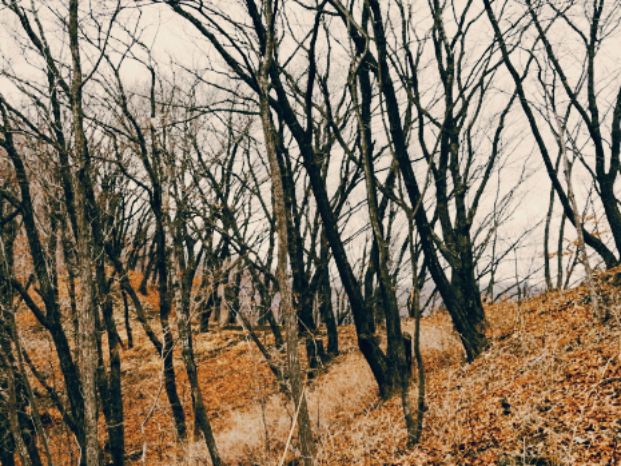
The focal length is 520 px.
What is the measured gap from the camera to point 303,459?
6360 millimetres

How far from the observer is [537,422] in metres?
5.14

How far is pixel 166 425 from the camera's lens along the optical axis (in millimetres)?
14516

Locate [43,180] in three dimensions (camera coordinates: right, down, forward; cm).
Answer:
(-446, -87, 850)

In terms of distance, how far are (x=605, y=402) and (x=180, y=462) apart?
935cm

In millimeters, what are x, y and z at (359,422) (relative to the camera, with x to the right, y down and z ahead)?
(860, 3321, 9223)

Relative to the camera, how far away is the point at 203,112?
26.9 feet

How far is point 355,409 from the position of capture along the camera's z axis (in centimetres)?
1066

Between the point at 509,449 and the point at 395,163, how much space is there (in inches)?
220

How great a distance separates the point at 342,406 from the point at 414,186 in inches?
201

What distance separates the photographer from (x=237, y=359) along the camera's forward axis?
18.4 metres

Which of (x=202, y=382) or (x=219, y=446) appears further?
(x=202, y=382)

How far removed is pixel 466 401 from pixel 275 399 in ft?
23.1

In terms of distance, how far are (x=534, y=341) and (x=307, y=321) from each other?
722 centimetres

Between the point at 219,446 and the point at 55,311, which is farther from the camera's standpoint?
the point at 219,446

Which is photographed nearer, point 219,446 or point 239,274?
point 219,446

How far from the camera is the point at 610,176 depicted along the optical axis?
12.6m

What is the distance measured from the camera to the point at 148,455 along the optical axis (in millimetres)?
13194

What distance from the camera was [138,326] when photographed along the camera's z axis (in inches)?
944

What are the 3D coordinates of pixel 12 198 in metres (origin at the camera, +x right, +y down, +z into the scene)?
(-4.81, -0.56, 8.22)

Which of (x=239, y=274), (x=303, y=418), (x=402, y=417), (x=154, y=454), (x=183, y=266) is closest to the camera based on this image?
(x=303, y=418)

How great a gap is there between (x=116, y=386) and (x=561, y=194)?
10.9 metres

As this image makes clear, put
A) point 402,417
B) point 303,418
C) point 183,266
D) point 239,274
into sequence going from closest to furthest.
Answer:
point 303,418 < point 402,417 < point 183,266 < point 239,274
